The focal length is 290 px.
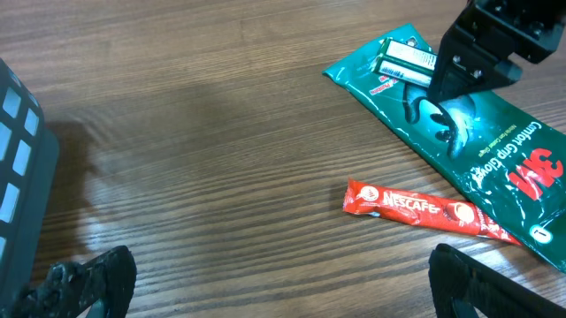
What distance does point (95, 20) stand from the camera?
37.1 centimetres

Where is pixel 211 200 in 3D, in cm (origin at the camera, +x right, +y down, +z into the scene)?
(-6.4, 3.6, 25.3)

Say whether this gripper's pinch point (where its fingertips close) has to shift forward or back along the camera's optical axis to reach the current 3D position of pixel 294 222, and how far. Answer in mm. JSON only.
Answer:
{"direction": "forward", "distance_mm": 151}

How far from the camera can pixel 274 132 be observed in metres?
0.291

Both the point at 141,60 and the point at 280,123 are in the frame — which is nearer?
the point at 280,123

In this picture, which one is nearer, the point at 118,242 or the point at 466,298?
the point at 466,298

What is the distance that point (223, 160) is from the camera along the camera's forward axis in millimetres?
274

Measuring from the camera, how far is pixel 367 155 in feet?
0.917

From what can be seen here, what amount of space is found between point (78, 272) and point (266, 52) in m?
0.318

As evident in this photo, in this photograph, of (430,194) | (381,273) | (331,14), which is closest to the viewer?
(381,273)

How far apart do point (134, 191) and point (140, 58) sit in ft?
0.570

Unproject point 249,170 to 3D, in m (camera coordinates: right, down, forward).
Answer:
(-0.032, 0.011, 0.269)

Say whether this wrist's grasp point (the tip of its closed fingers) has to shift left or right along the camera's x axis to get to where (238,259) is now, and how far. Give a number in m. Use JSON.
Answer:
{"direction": "left", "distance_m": 0.036}

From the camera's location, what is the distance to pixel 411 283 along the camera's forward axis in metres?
0.224

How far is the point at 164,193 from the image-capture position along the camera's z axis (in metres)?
0.255

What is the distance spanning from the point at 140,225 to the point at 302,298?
14.6 centimetres

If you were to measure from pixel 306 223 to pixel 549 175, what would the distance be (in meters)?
0.229

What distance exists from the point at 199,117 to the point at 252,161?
77mm

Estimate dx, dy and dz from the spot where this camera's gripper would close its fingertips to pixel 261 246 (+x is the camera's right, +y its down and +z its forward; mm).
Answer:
(-18, 37, 140)

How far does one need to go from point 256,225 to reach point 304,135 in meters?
0.102

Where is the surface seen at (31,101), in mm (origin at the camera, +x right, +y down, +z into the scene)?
(-208, -48, 234)

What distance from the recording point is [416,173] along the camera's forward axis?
271 millimetres

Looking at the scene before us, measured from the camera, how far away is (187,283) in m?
0.220

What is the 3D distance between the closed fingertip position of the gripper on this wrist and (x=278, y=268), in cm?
14.2

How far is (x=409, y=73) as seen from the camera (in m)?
0.308

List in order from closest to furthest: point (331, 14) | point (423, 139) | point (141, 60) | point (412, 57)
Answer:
point (423, 139), point (412, 57), point (141, 60), point (331, 14)

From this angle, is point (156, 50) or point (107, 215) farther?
point (156, 50)
